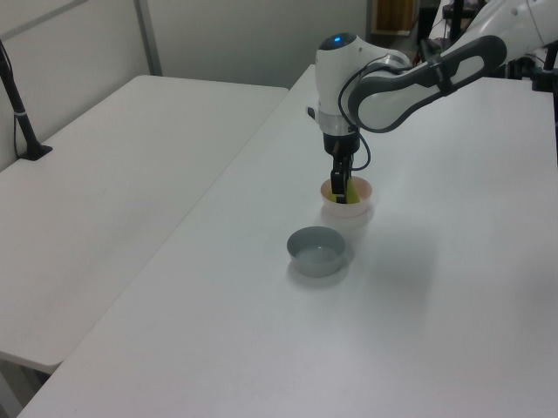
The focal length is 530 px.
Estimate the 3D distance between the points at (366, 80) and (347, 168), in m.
0.25
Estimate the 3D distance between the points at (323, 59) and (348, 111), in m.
0.11
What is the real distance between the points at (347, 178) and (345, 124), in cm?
13.2
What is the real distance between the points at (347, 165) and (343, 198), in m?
0.07
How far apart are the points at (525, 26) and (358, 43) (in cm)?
26.9
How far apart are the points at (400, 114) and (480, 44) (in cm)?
15.9
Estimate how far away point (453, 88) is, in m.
0.85
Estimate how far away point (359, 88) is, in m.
0.89
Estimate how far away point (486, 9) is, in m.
0.83
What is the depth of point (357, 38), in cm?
94.3
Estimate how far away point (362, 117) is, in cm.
89.8
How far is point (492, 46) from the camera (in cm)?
80.6
